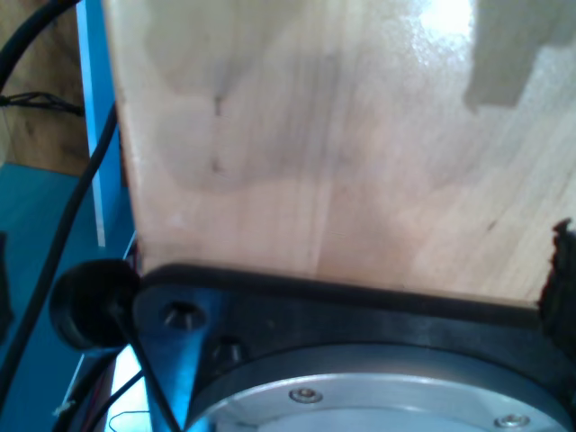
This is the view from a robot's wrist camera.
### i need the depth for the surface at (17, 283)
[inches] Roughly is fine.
41 inches, roughly.

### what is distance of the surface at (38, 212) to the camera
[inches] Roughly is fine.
It's roughly 46 inches from the lens.

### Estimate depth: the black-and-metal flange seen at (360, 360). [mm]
Approximately 132 millimetres.

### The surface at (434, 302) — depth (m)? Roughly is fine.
0.14 metres or so.

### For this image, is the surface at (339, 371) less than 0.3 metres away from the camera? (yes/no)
yes

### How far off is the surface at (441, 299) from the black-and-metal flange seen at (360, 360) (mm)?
Around 26 millimetres, point to point.

